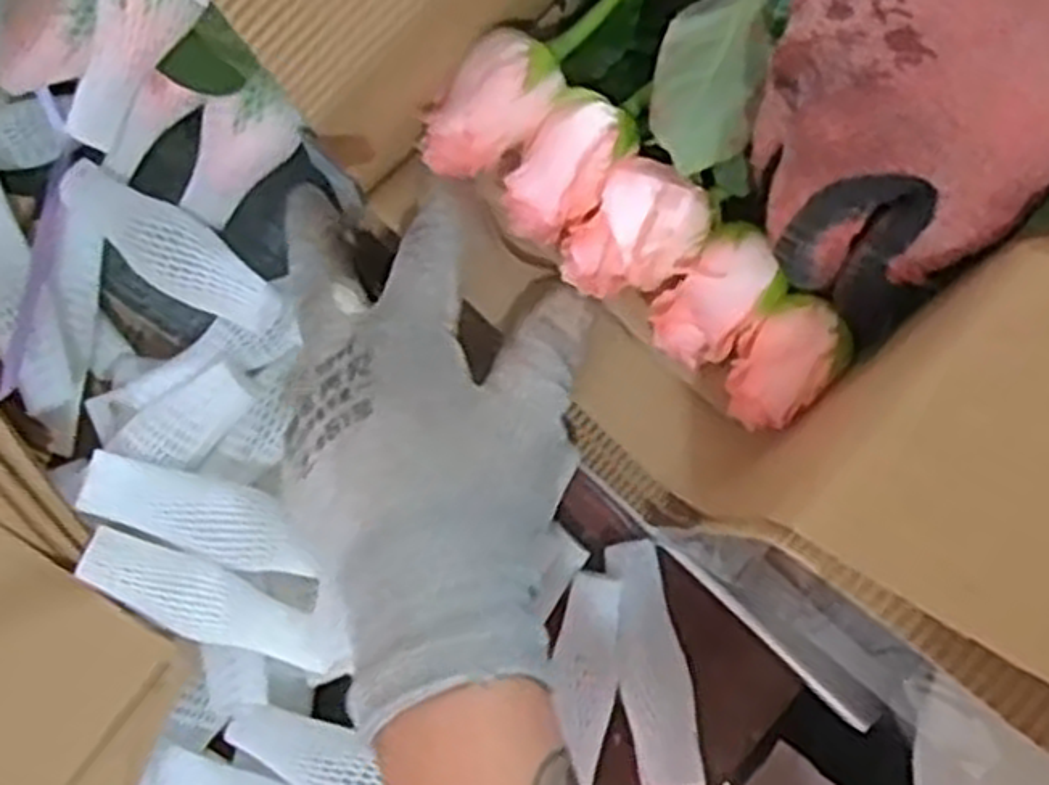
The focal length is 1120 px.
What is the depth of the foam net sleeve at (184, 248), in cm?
39.7
